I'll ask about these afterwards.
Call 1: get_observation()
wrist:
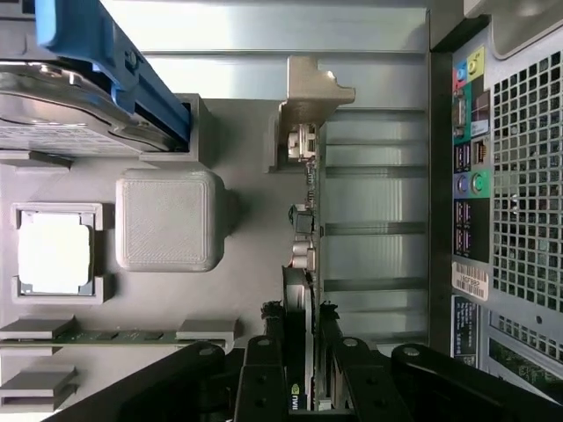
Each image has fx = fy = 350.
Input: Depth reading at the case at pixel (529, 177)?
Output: 162 mm
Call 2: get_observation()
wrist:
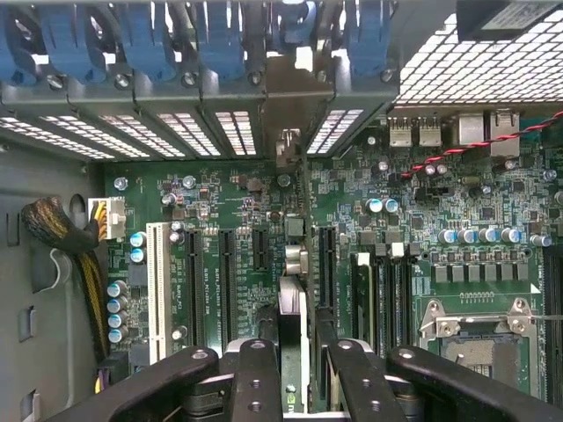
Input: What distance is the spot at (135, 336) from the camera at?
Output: 210 mm
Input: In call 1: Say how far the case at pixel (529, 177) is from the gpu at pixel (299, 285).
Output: 120 mm
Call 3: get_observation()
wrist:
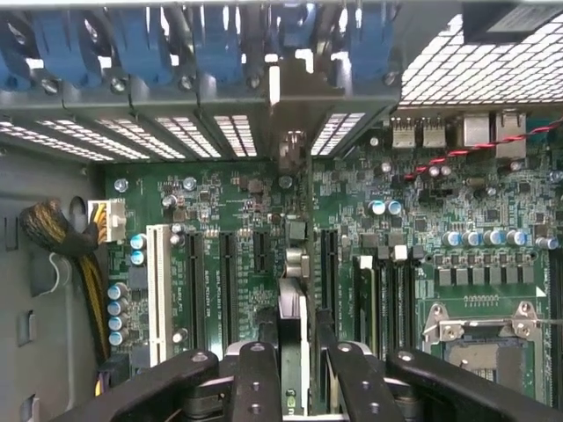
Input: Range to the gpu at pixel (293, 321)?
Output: 134 mm
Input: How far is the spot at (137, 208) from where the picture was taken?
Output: 211 mm
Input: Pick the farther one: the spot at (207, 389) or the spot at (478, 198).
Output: The spot at (478, 198)
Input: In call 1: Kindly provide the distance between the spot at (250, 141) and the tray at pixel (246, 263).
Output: 83 mm
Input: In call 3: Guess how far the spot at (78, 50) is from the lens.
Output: 90 mm
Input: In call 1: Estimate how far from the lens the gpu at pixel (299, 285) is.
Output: 143 mm
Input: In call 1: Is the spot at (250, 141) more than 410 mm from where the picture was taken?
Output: No
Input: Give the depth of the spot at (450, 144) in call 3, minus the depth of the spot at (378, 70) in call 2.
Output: 99 mm
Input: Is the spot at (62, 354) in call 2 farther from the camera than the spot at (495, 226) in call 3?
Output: No
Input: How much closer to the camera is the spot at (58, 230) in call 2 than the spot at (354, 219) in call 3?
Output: 68 mm
